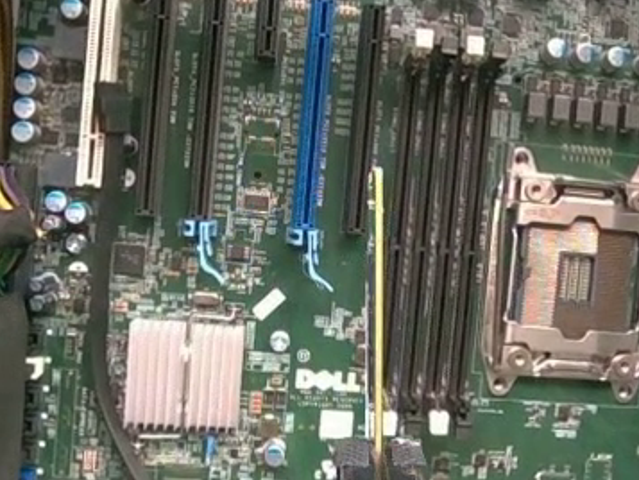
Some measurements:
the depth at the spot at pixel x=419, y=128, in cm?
28.4 centimetres
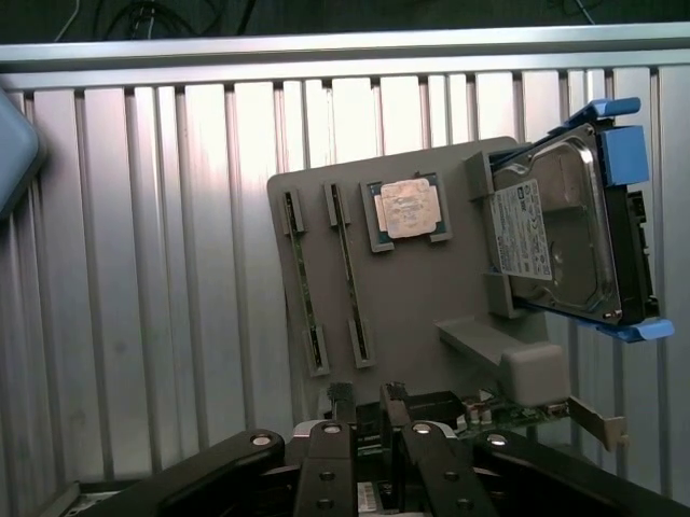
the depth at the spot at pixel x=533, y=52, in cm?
35.6 centimetres
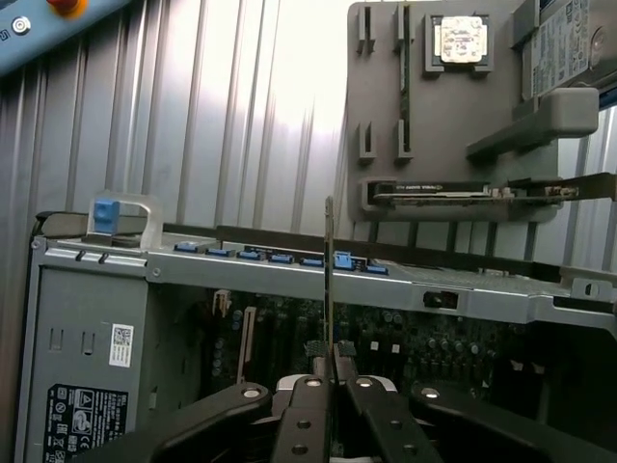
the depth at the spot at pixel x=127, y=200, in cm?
25.4 centimetres
